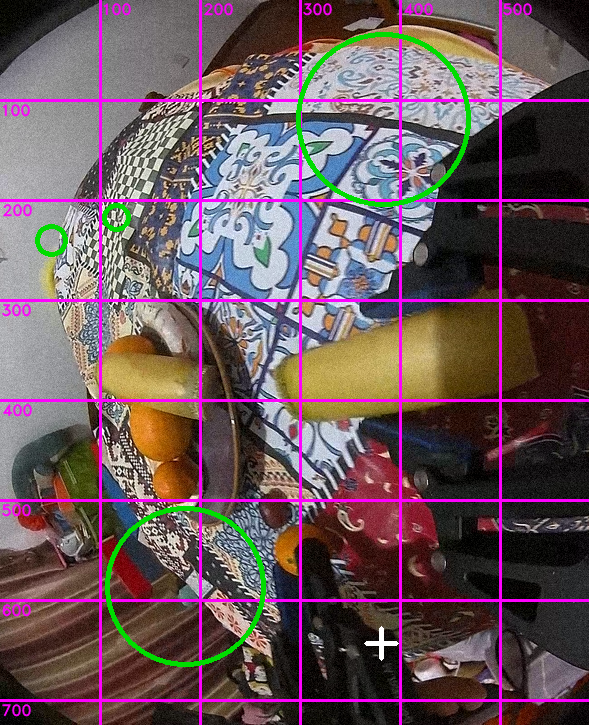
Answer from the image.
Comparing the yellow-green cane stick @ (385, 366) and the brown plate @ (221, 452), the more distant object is the brown plate.
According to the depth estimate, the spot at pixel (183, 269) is 0.20 metres from the camera.
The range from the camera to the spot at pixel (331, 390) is 0.11 metres.
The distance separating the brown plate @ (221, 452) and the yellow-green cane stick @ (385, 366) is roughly 0.15 metres.
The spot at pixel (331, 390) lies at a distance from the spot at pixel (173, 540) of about 0.31 metres.
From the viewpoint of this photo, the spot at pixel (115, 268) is 0.29 metres away.
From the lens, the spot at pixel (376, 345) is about 0.10 metres away.
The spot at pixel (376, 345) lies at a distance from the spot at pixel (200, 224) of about 0.16 metres.
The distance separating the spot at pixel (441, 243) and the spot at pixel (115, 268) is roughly 0.37 metres.
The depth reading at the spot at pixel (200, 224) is 0.18 metres.
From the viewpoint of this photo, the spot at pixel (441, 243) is 0.07 metres away.
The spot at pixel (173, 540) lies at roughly 0.28 metres from the camera.
